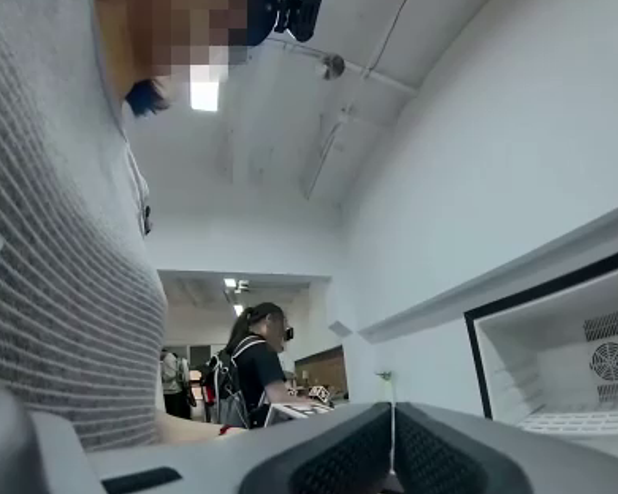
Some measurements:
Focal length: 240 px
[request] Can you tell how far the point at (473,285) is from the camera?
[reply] 40.5 in
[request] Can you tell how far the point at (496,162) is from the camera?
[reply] 36.4 in
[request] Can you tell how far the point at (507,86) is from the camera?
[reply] 34.1 in
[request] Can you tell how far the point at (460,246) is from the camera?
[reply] 43.5 in
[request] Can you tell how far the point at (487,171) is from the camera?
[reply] 38.5 in
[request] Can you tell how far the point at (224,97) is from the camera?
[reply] 77.0 in
